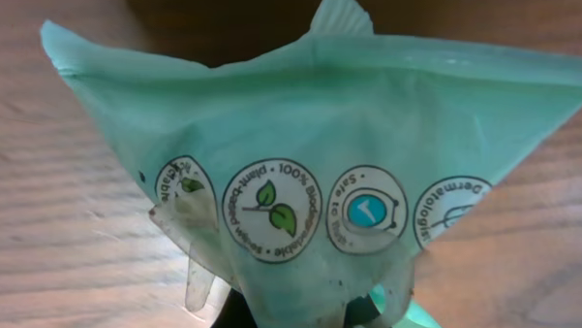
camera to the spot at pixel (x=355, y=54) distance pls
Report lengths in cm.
7.0 cm
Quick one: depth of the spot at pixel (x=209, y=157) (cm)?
6.7 cm
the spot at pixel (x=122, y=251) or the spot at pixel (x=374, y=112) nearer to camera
the spot at pixel (x=374, y=112)
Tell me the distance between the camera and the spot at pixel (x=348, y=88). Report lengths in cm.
7.0 cm
